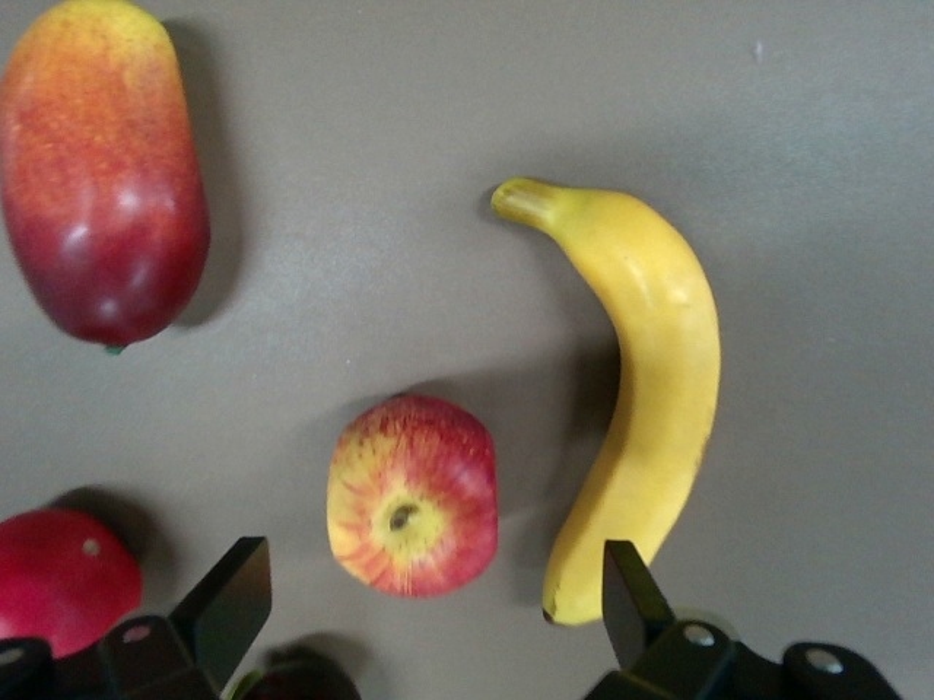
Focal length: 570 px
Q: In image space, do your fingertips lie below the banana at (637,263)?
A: yes
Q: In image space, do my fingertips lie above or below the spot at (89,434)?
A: below
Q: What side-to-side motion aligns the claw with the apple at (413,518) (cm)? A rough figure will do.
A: 1 cm left
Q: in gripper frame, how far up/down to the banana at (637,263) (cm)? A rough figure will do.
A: 9 cm up
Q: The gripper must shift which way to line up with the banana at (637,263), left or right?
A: right
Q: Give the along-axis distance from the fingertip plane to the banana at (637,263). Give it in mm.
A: roughly 50 mm
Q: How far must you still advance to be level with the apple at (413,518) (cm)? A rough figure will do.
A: roughly 4 cm
